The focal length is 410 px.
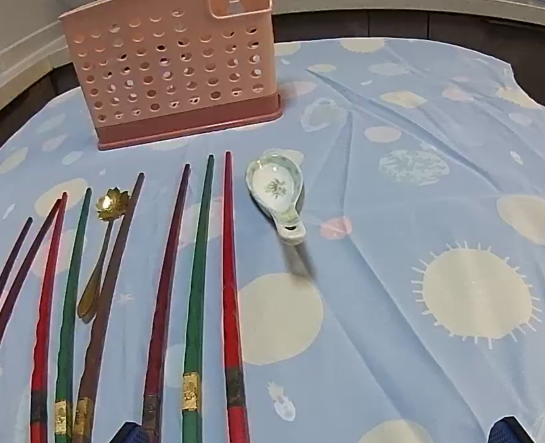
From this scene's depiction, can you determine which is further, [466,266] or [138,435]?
[466,266]

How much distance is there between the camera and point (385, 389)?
0.158 m

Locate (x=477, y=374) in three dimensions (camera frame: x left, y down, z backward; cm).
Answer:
(-8.9, 6.4, -15.5)

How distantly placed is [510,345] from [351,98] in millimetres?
294

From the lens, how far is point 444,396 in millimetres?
150

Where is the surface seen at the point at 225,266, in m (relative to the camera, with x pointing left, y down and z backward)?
(0.026, 0.024, -0.227)

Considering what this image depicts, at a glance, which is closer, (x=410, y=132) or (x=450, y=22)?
(x=410, y=132)

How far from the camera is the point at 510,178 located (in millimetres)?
268

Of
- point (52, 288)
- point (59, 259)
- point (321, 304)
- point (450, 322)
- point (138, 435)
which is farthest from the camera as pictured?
point (59, 259)

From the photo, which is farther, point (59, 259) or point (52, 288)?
point (59, 259)

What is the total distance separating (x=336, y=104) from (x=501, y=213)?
0.199 meters

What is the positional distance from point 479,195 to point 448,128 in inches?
3.96

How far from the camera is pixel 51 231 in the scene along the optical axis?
0.291 m

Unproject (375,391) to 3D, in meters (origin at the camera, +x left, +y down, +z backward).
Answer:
(-0.043, 0.070, -0.158)

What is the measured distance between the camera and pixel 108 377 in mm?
181

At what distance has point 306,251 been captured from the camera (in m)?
0.230

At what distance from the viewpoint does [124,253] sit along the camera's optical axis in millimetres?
253

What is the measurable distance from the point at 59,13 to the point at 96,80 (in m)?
0.956

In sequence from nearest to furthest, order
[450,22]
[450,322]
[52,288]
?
[450,322]
[52,288]
[450,22]

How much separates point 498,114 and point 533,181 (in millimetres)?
121

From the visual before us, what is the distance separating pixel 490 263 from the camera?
0.675 ft

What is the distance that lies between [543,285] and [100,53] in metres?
0.377

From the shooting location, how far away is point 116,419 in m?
0.163
